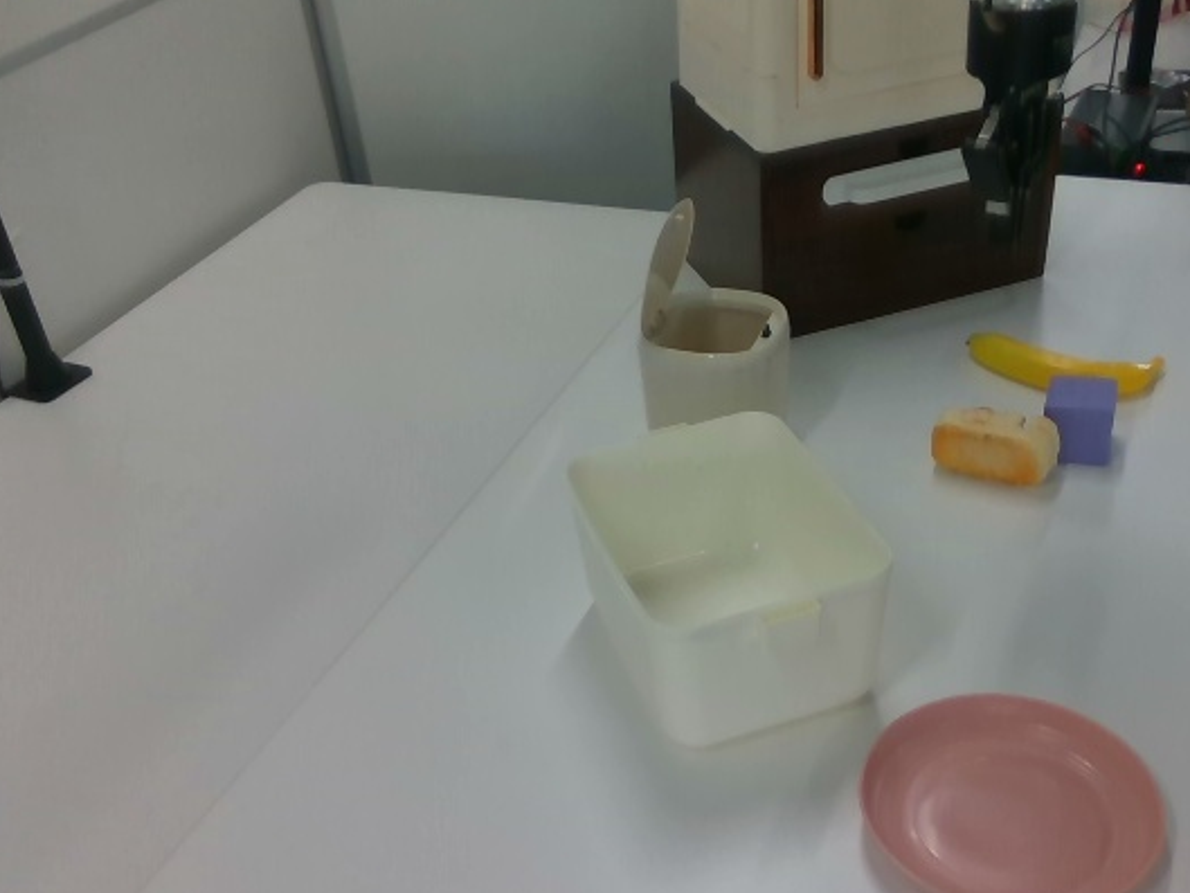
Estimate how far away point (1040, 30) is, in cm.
94.6
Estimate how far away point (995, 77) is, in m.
0.970
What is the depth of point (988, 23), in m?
0.955
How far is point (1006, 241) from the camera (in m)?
1.056
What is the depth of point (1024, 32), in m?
0.947
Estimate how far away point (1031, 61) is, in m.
0.957
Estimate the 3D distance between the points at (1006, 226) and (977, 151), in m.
0.084
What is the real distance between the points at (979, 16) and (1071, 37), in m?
0.068
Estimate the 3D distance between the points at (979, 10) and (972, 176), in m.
0.115
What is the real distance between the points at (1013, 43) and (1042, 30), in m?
0.021
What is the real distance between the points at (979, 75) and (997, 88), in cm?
1.7
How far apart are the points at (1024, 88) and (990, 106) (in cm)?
2.8
